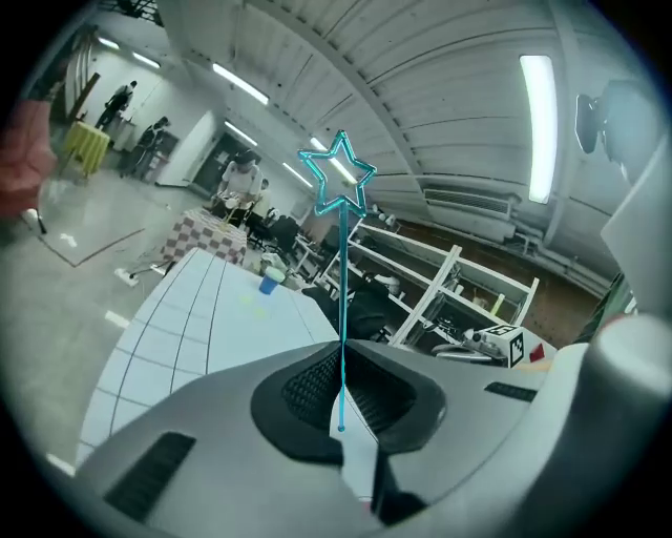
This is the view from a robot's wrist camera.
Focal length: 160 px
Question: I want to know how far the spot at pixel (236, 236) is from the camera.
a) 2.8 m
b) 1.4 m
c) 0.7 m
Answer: b

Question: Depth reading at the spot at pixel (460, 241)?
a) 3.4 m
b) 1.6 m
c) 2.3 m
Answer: c

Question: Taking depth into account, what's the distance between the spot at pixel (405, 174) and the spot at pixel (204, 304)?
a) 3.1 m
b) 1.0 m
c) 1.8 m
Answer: a

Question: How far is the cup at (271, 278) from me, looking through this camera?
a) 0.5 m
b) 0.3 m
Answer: a

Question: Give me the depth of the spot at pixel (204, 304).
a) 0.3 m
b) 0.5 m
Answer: a

